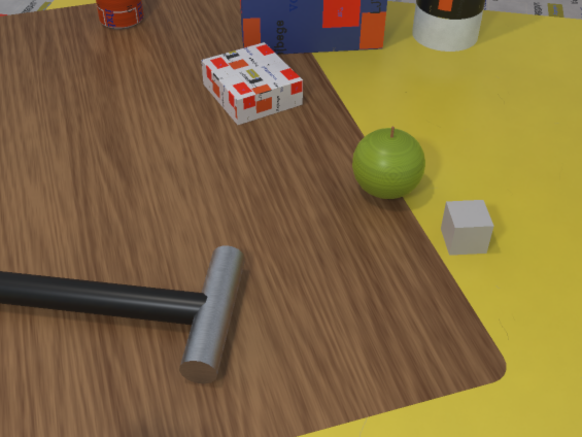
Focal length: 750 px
Estimate how far from the lens pixel x=11, y=220 is.

64.4 centimeters

How much distance separates the camera from the cube at pixel x=467, y=227?

59.6 centimeters

How far does the camera sit from pixel x=157, y=14?

90.9 centimeters

Quick sanity check: the box at pixel x=251, y=82 more than 200 centimeters out from the camera?

no

The hammer at pixel x=127, y=303 is how far from the camera?

54.9 centimeters

Tell me the distance between the box at pixel x=251, y=82 and the cube at pixel x=467, y=227.

27.3 centimeters

From the hammer at pixel x=127, y=303, how far is pixel x=4, y=295?

9.5 centimeters

